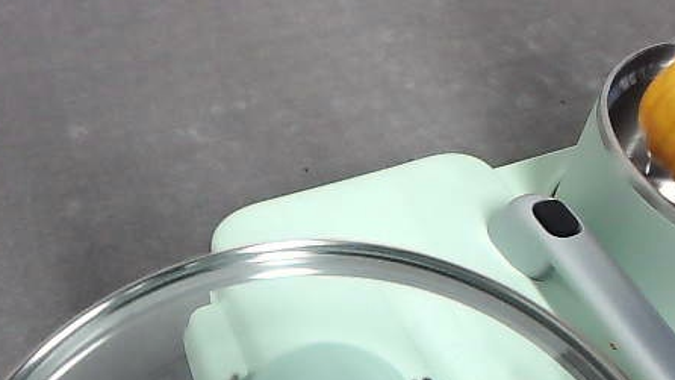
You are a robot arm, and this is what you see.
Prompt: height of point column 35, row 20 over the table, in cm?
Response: 0.0

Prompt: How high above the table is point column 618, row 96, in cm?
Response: 13.4

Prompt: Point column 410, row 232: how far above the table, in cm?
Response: 8.6

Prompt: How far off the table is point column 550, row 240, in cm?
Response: 12.0

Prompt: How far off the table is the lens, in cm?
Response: 35.3

